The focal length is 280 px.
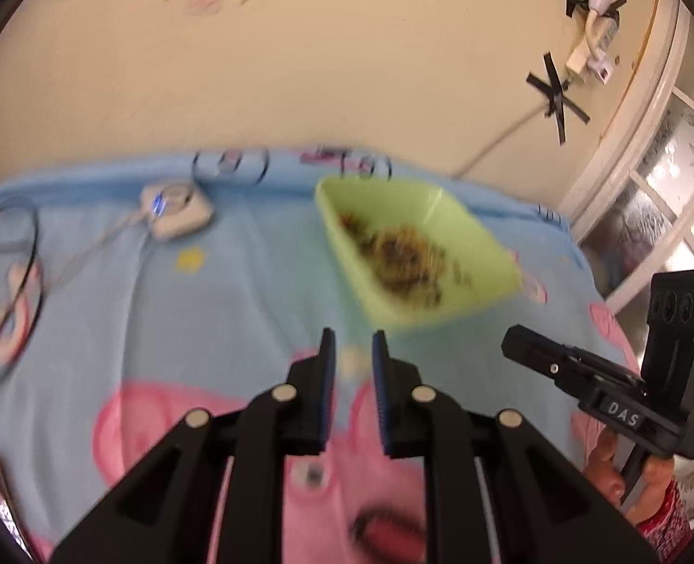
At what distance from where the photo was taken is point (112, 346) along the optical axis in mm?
149

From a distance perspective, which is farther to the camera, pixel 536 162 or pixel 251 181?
pixel 536 162

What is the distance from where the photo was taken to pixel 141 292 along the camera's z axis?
18.3 centimetres

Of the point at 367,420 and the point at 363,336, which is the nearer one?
the point at 367,420

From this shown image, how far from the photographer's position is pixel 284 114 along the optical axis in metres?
0.268

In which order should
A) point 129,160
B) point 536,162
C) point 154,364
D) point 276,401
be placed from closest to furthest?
point 276,401 → point 154,364 → point 129,160 → point 536,162

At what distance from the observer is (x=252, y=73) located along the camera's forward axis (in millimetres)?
220

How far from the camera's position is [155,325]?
172mm

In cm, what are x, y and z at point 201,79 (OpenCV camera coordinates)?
(-14.8, -20.2, 20.4)

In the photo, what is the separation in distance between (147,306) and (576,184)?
801 millimetres

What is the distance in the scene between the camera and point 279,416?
68mm

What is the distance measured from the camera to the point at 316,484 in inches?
5.49

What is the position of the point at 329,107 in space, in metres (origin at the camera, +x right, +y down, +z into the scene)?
(-0.020, -0.194, 0.275)

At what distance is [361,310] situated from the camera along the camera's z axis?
0.768ft

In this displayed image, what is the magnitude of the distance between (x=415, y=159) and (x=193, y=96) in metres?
0.292

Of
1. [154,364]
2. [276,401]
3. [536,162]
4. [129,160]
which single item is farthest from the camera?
[536,162]

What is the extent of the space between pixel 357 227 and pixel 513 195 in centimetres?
37.1

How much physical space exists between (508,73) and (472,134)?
11.4cm

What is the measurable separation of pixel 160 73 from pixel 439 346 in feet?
1.244

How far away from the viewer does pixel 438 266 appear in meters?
0.294

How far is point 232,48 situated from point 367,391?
1.077 feet

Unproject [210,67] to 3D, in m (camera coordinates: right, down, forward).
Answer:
(-0.137, -0.211, 0.199)

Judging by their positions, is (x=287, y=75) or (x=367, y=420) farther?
(x=287, y=75)
